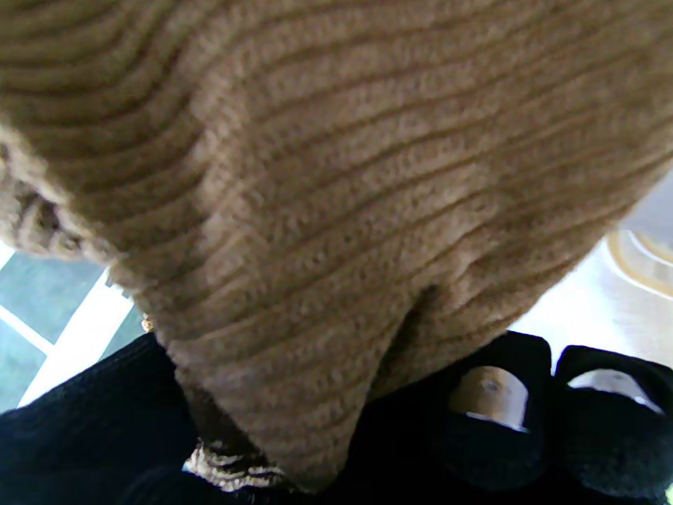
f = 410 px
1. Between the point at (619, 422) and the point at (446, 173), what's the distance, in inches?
1.8in
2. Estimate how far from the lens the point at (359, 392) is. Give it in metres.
0.062m
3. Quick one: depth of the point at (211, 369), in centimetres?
6.1cm
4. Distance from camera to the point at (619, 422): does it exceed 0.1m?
no
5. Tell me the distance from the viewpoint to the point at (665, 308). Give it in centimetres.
38.2cm
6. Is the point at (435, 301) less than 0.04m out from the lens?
no
